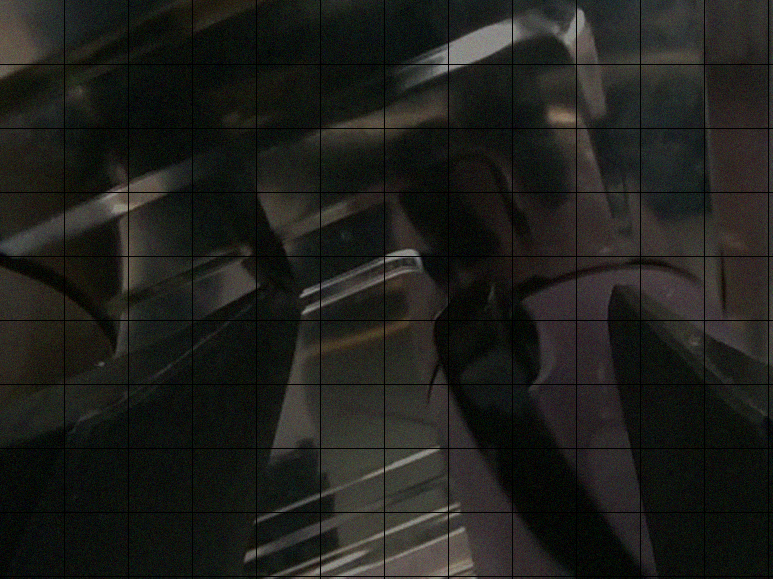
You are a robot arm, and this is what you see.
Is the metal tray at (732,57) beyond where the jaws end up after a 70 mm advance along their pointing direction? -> No
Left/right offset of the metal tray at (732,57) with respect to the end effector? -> 56 mm right
